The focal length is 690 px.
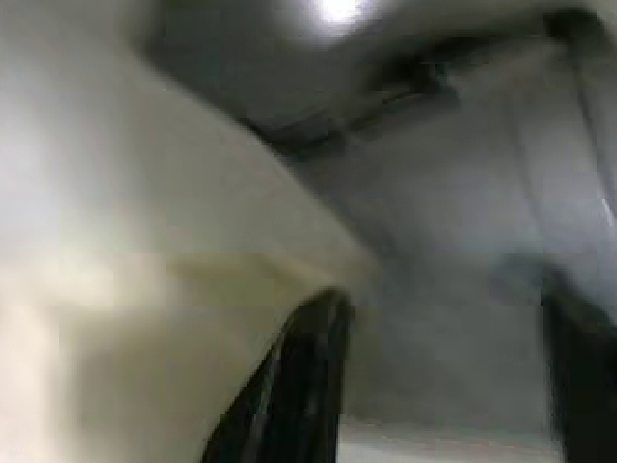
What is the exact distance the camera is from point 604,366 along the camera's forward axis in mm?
88

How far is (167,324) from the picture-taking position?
0.382 feet

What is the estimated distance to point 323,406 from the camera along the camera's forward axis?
9.1 cm

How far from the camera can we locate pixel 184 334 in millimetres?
114

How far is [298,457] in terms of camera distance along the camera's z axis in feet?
0.266

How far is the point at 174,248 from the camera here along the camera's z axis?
0.111 meters

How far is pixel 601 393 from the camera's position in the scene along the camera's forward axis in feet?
0.284

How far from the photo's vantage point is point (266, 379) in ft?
0.302

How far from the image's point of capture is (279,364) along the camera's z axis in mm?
93
